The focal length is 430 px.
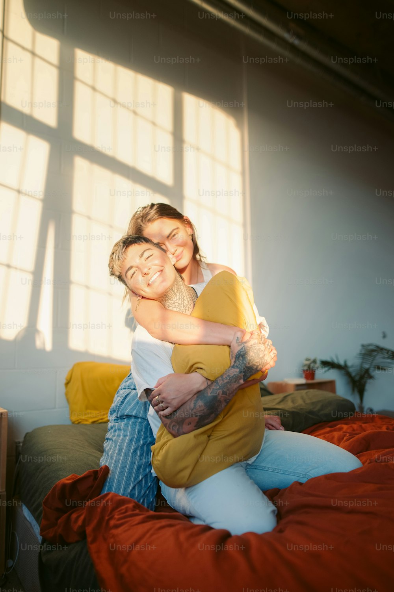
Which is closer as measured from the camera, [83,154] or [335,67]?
[83,154]

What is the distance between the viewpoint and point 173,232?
2104mm

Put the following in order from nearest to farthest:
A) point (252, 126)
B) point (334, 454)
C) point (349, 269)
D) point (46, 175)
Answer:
point (334, 454)
point (46, 175)
point (252, 126)
point (349, 269)

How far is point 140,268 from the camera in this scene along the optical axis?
1.62 meters

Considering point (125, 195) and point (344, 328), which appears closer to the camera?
point (125, 195)

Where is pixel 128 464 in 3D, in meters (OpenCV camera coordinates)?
(-0.25, 0.62, 1.56)

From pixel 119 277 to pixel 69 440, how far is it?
100cm

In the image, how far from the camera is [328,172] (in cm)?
501

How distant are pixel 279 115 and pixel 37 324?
11.0 feet

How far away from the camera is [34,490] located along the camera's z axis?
73.5 inches

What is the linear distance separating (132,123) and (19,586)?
10.4 ft

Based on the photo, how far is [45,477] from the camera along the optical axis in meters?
1.82

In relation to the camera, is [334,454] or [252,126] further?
[252,126]

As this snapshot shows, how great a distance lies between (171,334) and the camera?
1521mm

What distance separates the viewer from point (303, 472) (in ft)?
4.90

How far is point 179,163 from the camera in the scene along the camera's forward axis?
376 centimetres

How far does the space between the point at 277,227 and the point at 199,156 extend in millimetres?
1110

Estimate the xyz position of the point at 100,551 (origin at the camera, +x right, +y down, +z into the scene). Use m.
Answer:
(-0.26, 0.69, 1.16)

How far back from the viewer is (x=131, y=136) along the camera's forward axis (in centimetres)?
349

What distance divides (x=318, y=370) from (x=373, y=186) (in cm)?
262

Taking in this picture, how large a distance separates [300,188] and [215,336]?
3.66 metres

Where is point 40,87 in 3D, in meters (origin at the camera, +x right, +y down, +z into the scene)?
(-1.13, -1.50, 3.08)

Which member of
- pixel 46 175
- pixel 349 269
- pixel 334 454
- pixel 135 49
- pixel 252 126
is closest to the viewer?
pixel 334 454
